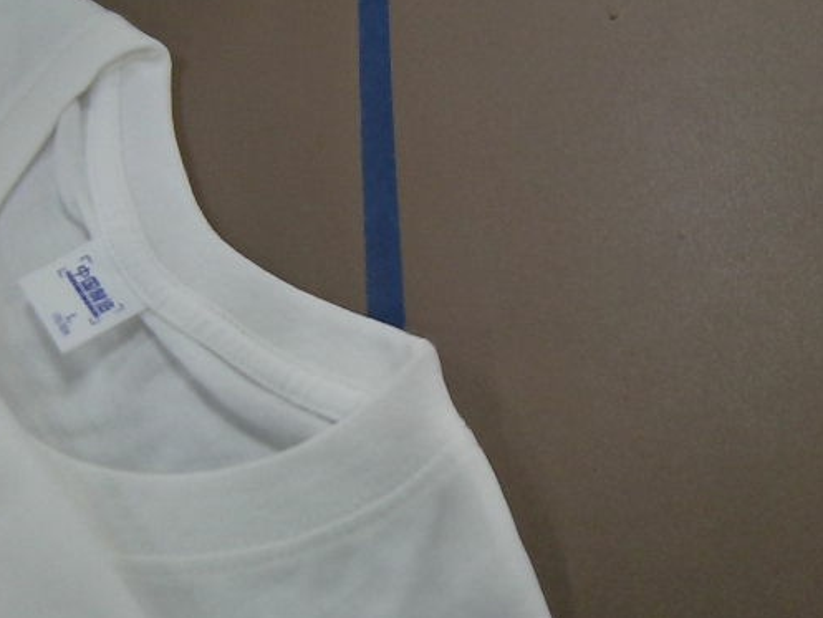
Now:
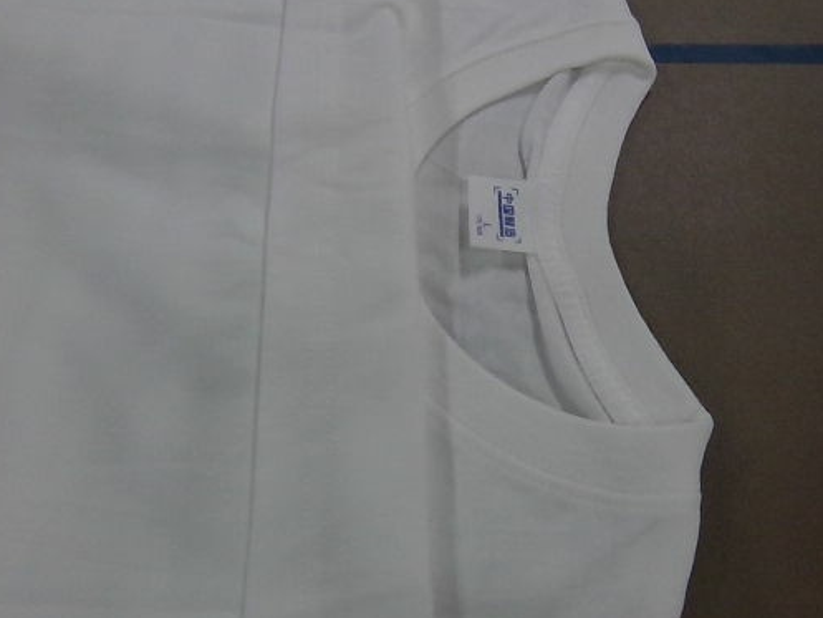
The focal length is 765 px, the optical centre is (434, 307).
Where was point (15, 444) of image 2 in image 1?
out of view
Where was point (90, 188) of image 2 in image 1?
out of view
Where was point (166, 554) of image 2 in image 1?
out of view
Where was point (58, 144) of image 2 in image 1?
out of view
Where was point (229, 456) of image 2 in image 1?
out of view
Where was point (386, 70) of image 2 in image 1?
out of view
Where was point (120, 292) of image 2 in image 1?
out of view
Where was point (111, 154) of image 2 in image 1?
out of view
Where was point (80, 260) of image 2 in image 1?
out of view
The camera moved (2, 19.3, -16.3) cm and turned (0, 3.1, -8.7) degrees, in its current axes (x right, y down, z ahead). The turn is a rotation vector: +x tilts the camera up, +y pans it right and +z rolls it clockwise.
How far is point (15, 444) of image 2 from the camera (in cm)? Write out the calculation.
Same point in image 1: out of view, so can't triangulate
Depth: about 24.7 cm
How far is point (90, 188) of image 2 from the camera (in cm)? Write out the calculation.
Same point in image 1: out of view, so can't triangulate
Depth: about 28.9 cm
